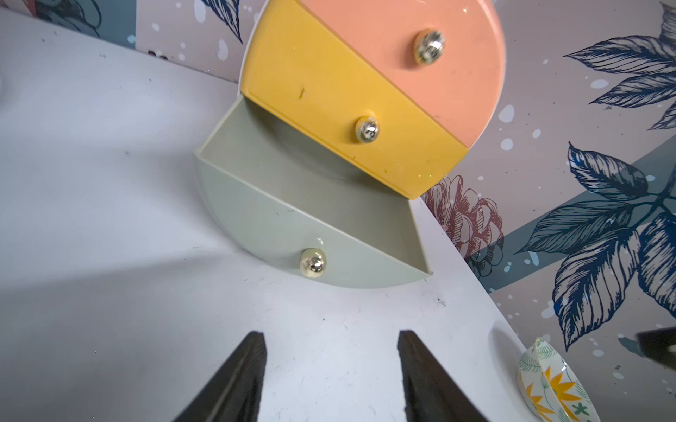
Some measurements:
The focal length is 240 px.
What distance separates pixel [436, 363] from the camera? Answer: The camera is 7.5 cm from pixel [436, 363].
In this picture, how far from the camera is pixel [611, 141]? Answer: About 41.8 cm from the camera.
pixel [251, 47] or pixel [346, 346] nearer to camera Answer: Pixel [251, 47], by the look of it.
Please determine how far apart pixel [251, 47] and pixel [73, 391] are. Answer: Best guess: 23.8 cm.
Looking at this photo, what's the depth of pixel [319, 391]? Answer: Roughly 19.9 cm from the viewpoint.
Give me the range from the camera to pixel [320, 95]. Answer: It's 21.8 cm away.
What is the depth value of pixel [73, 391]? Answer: I'd estimate 12.7 cm.
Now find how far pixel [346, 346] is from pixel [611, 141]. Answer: Roughly 56.3 cm in a straight line.
